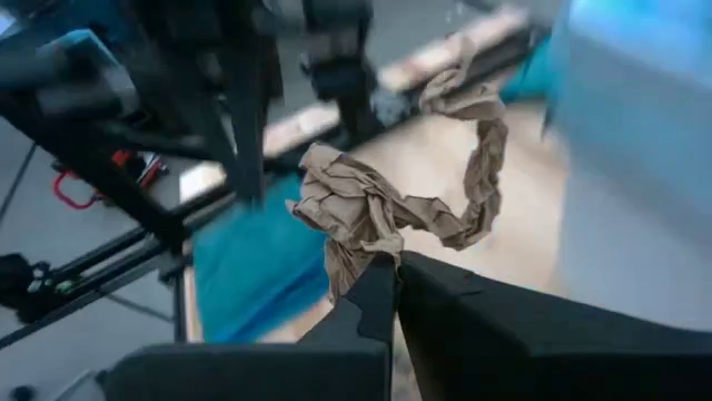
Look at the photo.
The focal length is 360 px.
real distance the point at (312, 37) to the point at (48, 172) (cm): 328.3
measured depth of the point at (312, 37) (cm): 20.2
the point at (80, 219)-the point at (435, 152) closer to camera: point at (435, 152)
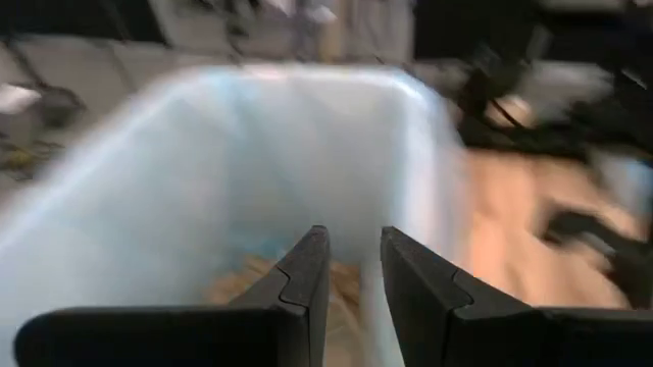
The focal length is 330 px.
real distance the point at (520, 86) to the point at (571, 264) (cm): 27.5
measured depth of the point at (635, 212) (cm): 46.9
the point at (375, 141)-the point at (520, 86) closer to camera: point at (375, 141)
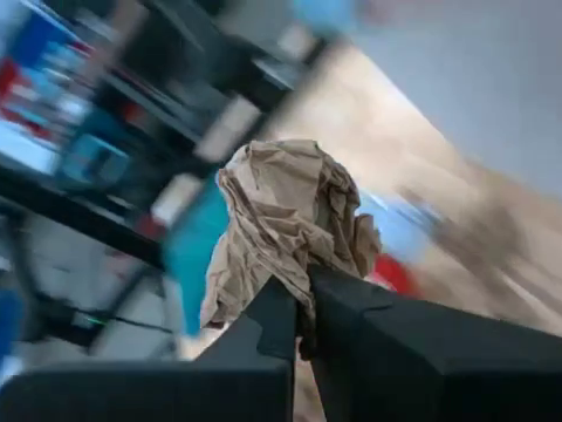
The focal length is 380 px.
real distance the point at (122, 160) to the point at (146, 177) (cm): 191.2
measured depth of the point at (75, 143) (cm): 220.6
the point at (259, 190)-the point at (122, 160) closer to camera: point at (259, 190)
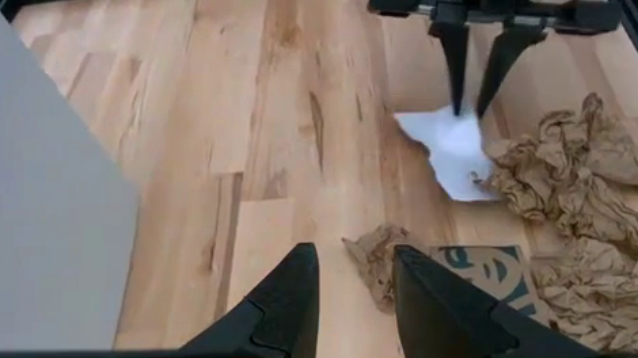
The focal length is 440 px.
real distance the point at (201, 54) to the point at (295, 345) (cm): 48.2
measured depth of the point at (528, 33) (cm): 33.2
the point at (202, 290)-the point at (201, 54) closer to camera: point at (202, 290)
